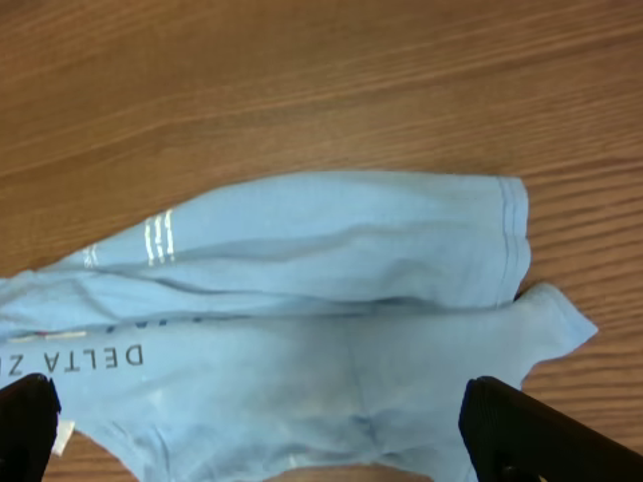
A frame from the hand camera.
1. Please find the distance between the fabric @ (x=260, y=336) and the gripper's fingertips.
about 23.5 centimetres
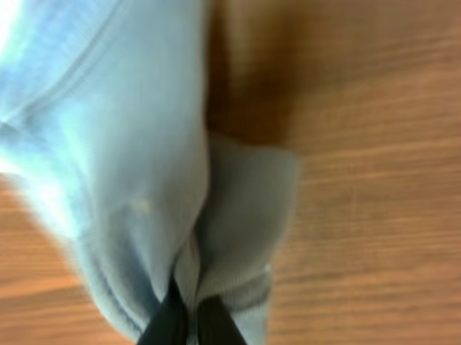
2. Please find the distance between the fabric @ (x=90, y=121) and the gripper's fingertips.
about 7.3 centimetres
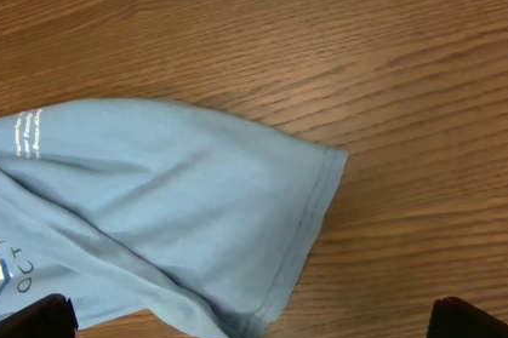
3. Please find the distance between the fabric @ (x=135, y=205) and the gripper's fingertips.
about 25.1 centimetres
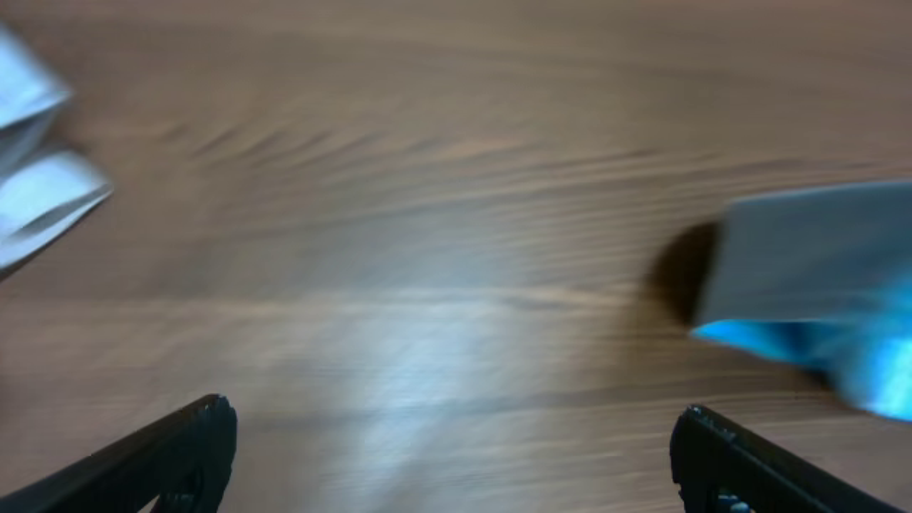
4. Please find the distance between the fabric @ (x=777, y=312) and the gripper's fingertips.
about 29.0 centimetres
